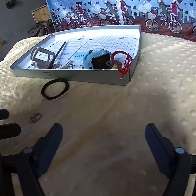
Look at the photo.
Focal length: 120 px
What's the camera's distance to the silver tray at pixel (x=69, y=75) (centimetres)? The silver tray at pixel (x=69, y=75) sits about 22.4 centimetres away.
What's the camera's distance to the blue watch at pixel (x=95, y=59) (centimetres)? The blue watch at pixel (x=95, y=59) sits about 20.2 centimetres away.
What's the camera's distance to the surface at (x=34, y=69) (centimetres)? The surface at (x=34, y=69) sits about 24.8 centimetres away.
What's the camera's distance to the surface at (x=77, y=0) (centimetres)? The surface at (x=77, y=0) sits about 78.1 centimetres away.
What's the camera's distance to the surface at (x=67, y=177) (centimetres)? The surface at (x=67, y=177) sits about 11.2 centimetres away.
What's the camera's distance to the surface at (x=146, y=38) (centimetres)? The surface at (x=146, y=38) sits about 30.4 centimetres away.
